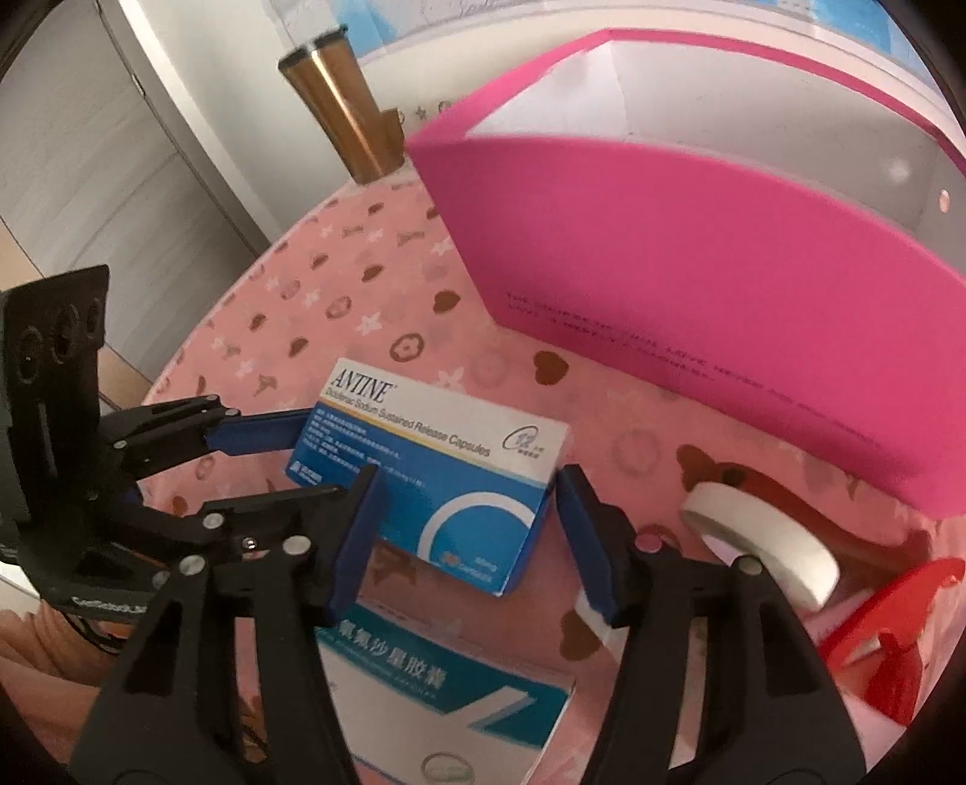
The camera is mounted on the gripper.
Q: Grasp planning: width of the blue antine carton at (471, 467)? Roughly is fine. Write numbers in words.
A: six centimetres
